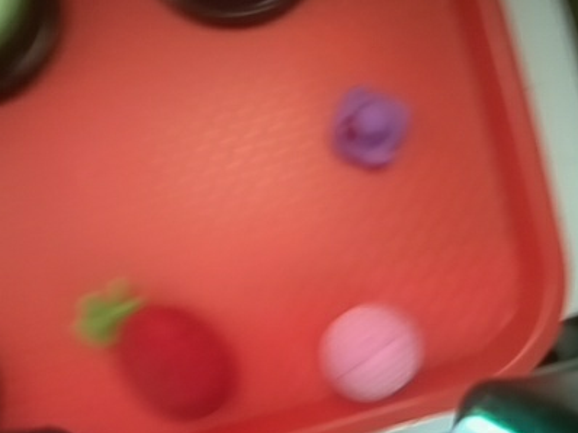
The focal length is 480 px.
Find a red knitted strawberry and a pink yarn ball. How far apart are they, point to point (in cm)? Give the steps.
Red knitted strawberry: pixel (174, 358), depth ~ 19.5 cm
Pink yarn ball: pixel (371, 347), depth ~ 19.8 cm
Gap across the image ~ 8.0 cm
Depth gap = 19.8 - 19.5 = 0.3 cm
Total distance = sqrt(gap across the image**2 + depth gap**2) = sqrt(8.0**2 + 0.3**2) = 8.0 cm
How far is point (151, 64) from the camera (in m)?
0.229
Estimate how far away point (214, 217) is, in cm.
23.2
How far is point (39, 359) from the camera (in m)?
0.231
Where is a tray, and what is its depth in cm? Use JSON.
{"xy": [164, 162], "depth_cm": 23.0}
